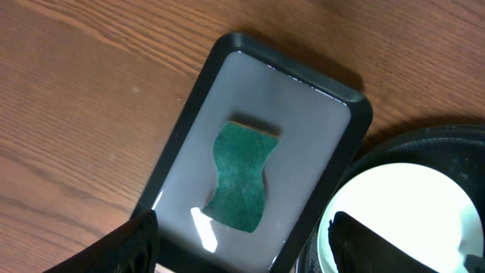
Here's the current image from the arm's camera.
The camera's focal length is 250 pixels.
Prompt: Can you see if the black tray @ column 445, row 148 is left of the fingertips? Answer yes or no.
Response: no

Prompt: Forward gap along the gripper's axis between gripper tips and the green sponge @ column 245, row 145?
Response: 0.17 m

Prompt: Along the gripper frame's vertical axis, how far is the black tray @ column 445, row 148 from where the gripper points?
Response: down: 0.07 m

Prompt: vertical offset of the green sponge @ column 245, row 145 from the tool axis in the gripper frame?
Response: down: 0.06 m

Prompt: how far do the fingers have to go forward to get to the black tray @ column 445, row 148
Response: 0.19 m

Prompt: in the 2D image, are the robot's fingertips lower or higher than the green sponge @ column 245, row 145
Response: lower

